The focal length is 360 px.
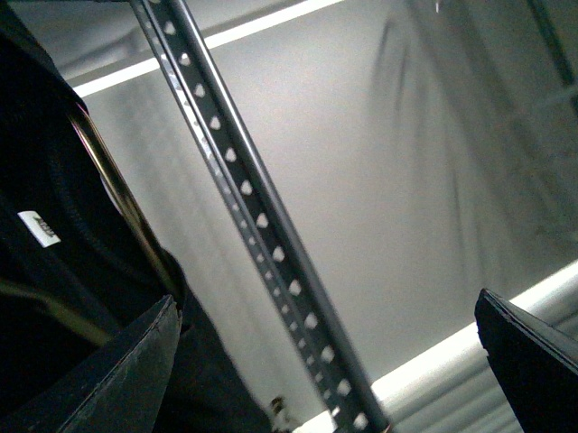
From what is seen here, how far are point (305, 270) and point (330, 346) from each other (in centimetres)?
11.2

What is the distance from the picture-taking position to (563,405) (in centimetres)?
7.0

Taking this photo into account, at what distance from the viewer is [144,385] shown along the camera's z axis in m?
0.081

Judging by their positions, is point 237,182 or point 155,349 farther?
point 237,182

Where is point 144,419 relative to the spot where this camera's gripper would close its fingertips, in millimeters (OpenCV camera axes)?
(-42, 24, -17)

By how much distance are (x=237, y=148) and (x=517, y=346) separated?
0.442 meters

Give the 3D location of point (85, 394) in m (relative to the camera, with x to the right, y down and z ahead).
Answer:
(-0.038, 0.032, 0.066)

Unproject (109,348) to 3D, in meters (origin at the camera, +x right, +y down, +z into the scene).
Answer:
(-0.040, 0.028, 0.079)

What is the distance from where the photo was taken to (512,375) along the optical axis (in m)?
0.083

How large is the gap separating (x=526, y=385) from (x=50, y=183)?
228 millimetres

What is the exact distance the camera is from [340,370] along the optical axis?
0.488 metres

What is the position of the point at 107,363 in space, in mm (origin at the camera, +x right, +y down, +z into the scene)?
(-37, 29, 73)

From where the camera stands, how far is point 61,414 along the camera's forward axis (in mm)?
61

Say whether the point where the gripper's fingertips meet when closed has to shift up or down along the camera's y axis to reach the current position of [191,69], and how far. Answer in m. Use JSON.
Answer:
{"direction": "up", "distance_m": 0.232}

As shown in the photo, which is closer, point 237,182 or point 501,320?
point 501,320

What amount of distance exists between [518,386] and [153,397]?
0.085m

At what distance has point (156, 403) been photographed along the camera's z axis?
8.9 cm

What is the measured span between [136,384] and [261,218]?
1.385 ft

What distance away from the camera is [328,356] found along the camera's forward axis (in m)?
0.489

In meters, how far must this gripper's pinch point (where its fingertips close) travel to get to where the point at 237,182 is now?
0.409

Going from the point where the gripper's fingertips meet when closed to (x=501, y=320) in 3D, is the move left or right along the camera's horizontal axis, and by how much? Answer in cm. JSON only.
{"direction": "right", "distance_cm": 4.4}

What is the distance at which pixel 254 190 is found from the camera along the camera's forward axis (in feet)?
1.615

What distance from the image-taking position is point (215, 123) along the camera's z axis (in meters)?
0.490

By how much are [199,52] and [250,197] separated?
20.6 cm

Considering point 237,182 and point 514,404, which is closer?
point 514,404
